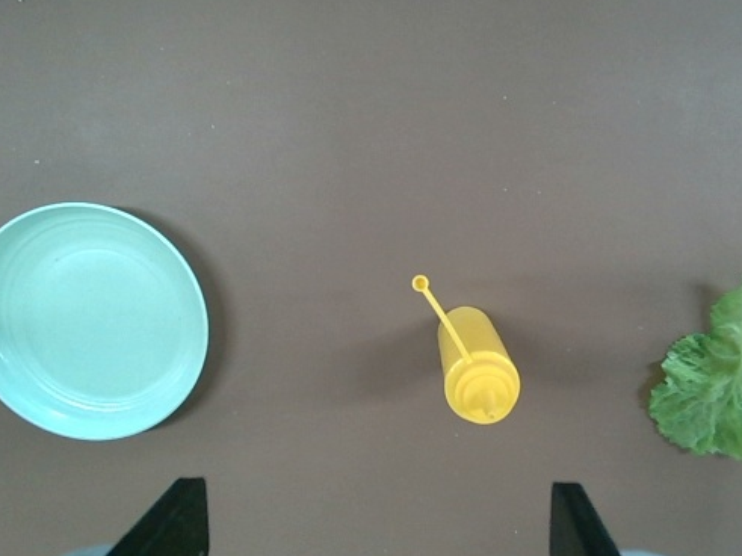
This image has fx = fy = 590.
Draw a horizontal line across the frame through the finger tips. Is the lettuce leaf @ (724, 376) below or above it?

above

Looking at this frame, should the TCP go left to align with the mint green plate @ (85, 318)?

yes

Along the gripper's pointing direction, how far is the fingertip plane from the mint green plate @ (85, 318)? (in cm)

33.3

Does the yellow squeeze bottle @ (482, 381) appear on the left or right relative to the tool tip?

right

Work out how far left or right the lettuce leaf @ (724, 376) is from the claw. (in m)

0.268 to the right

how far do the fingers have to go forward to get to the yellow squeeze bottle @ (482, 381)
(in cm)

18.8

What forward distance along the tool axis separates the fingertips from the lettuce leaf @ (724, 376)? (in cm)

32.1

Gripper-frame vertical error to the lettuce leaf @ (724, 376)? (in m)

0.059 down

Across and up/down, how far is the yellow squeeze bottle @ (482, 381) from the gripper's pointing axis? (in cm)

4.8 to the right and 2.2 down

